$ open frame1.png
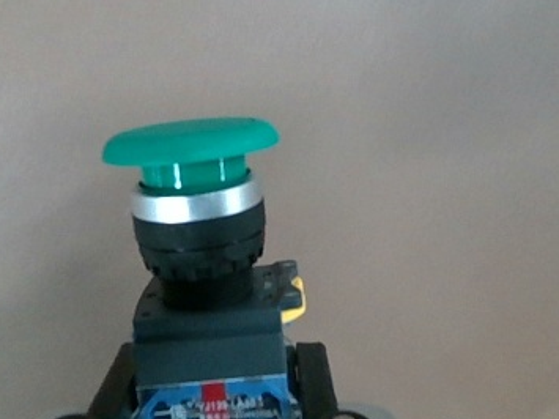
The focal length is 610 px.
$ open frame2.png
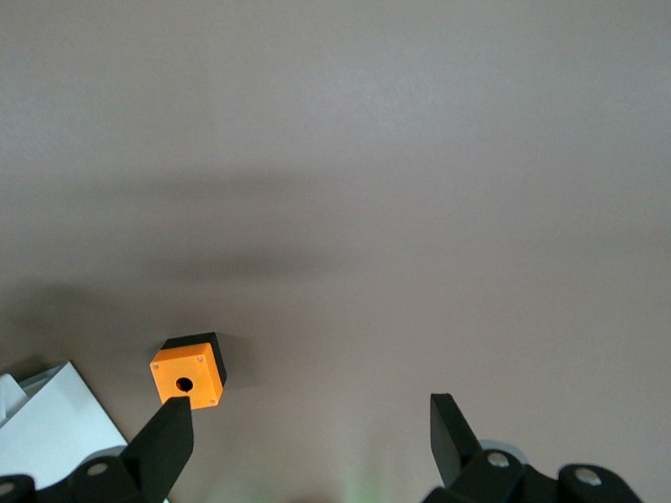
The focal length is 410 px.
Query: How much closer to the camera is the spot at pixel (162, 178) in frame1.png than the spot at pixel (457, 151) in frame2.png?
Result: 385 mm
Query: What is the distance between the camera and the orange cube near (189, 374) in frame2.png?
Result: 520 mm
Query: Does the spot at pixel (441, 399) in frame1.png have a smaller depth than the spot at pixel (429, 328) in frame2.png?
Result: yes
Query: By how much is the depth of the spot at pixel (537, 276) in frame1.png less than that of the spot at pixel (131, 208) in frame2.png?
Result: 187 mm
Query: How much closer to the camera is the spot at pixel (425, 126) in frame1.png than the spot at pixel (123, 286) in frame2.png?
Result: 242 mm
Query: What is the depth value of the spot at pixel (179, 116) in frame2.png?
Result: 488 mm
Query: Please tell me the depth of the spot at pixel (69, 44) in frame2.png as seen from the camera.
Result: 459 mm
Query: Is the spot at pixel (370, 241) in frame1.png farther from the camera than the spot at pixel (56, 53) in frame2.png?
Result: no
